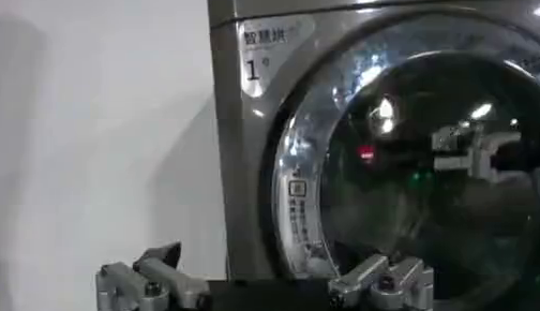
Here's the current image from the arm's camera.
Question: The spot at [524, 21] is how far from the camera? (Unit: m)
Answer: 0.62

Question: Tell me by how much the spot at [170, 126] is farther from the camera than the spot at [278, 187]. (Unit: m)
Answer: 0.76

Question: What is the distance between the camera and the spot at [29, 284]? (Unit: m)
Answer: 1.26

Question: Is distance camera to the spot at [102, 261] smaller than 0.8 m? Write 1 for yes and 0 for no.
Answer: 0

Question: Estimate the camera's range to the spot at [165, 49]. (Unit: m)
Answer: 1.33

